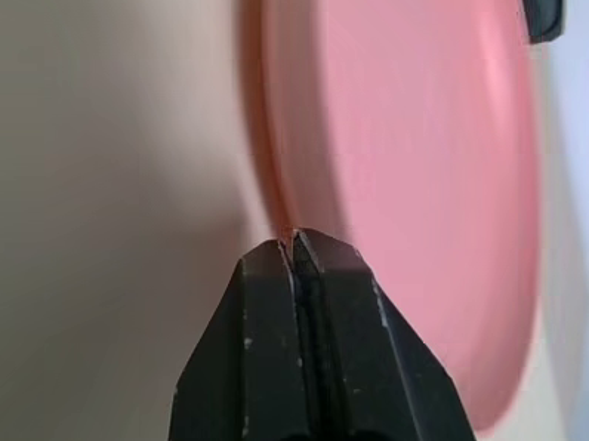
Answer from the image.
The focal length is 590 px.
Prompt: Estimate how far from the lens the spot at pixel x=299, y=373 is. Measure in centimeters.
Response: About 6.4 centimetres.

Prompt: Estimate how far from the lens the spot at pixel x=184, y=0 is. Measure in centimeters.
Response: About 12.1 centimetres.

Prompt: Estimate how far from the lens the spot at pixel x=207, y=28 is. Measure in centimeters.
Response: About 12.5 centimetres.

Prompt: Estimate how far from the lens the spot at pixel x=348, y=327 is. Measure in centimeters.
Response: About 6.8 centimetres.

Prompt: Estimate how far from the lens the spot at pixel x=292, y=389 is. Measure in centimeters.
Response: About 6.2 centimetres.

Prompt: Estimate how far from the lens the spot at pixel x=154, y=8 is. Measure in centimeters.
Response: About 11.4 centimetres.

